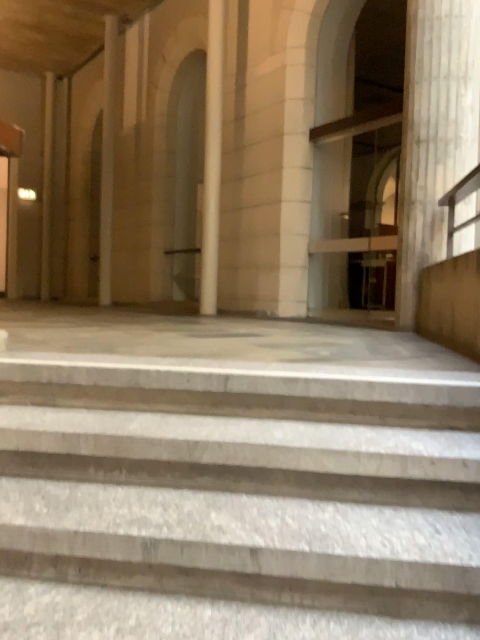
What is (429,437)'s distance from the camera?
1.92m

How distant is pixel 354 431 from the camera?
1970 millimetres

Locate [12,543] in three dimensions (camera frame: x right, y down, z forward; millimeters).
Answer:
(-575, 562, 1619)

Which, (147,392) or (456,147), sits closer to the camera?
(147,392)

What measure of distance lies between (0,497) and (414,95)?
3.96m

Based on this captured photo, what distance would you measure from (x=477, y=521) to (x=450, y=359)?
1.18 metres

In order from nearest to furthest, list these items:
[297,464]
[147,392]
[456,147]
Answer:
[297,464] < [147,392] < [456,147]

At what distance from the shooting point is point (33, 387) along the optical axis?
88.4 inches

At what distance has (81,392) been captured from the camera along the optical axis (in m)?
2.23

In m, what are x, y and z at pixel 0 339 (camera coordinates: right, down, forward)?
(-0.95, 0.07, 2.52)

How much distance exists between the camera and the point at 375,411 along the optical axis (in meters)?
2.13

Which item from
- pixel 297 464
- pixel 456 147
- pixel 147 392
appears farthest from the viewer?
pixel 456 147

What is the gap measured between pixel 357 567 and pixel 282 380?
2.49ft

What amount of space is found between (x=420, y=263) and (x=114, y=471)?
323cm

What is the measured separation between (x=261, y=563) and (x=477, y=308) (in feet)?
5.95

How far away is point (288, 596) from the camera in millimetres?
1523

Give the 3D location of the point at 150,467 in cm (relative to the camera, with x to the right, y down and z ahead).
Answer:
(-28, 45, 197)

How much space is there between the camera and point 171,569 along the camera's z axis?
5.12ft

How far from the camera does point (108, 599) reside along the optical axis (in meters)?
1.50

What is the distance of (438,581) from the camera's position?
1.44 metres

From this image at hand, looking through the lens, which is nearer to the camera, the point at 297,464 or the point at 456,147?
the point at 297,464

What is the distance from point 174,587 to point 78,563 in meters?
0.26
